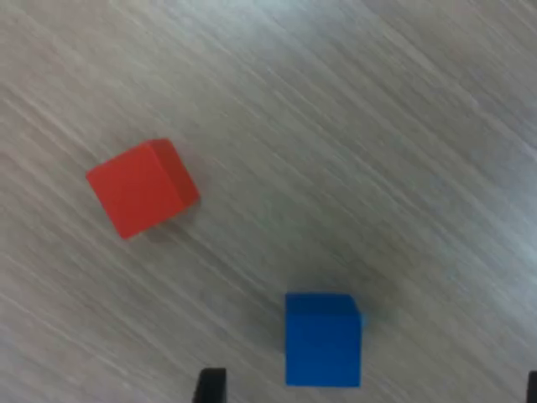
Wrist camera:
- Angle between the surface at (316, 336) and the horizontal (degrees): 3
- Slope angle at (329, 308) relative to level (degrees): 88
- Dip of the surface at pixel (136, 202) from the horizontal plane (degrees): 2
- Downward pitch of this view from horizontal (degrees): 82
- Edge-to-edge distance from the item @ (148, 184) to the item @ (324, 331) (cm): 4.9
